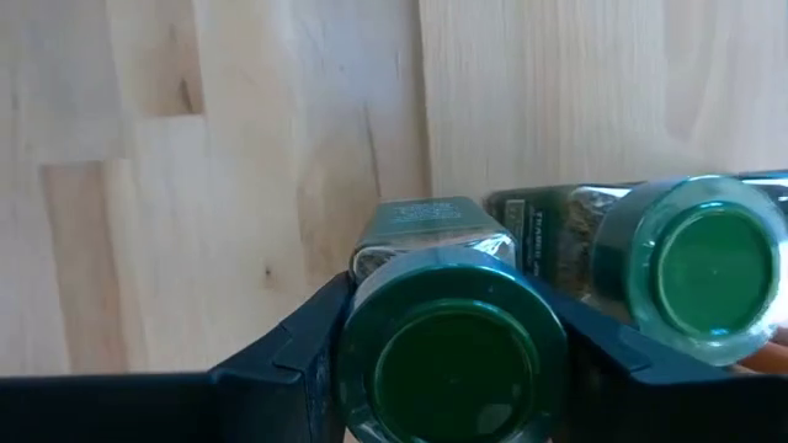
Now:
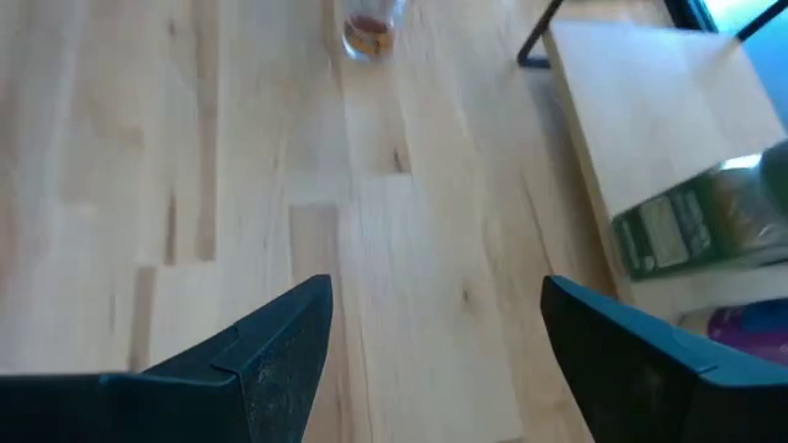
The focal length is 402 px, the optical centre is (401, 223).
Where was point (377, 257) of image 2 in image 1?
[156, 229]
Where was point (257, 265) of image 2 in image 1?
[9, 239]
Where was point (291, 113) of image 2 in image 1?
[30, 27]
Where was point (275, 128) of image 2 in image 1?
[8, 52]
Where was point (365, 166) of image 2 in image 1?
[140, 107]
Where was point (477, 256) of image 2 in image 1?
[286, 226]
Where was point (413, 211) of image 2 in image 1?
[205, 168]
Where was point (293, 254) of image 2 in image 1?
[52, 226]
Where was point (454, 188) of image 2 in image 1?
[265, 135]
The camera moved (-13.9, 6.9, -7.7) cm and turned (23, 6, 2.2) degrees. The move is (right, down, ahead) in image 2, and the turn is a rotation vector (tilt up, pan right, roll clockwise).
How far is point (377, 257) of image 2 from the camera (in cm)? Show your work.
Match in image 1: (156, 229)
Lens distortion: small
Without the rotation = (156, 229) rotated by (-23, -6, -2.2) degrees = (68, 421)
Disparity in x = 68 - 377 = -309 px
Pixels from centre = 68 - 401 = -333 px
Depth = (focal length · move right - pixels from centre · move ahead) / disparity = (402 · (-13.9) - (-333) · (-7.7)) / (-309) = (-5587.8 - 2564.1) / (-309) = -8151.9 / (-309) = 26.4 cm
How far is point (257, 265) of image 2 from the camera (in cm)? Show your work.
Match in image 1: (9, 239)
Lens distortion: small
Without the rotation = (9, 239) rotated by (-23, -6, -2.2) degrees = (-137, 448)
Disparity in x = -137 - 257 = -394 px
Pixels from centre = -137 - 401 = -538 px
Depth = (focal length · move right - pixels from centre · move ahead) / disparity = (402 · (-13.9) - (-538) · (-7.7)) / (-394) = (-5587.8 - 4142.6) / (-394) = -9730.4 / (-394) = 24.7 cm
